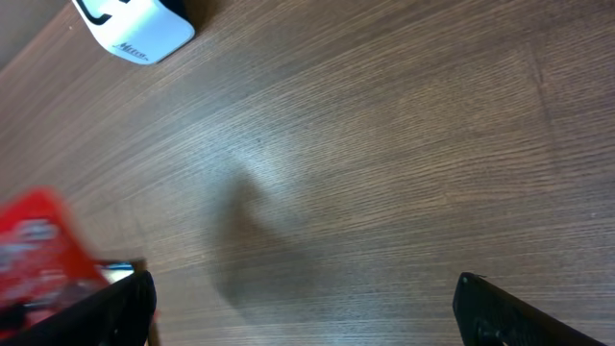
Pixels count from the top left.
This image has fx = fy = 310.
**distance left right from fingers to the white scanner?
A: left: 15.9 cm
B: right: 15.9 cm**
A

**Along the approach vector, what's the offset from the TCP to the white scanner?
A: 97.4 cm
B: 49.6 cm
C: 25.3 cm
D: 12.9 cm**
C

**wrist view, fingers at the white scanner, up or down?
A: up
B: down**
A

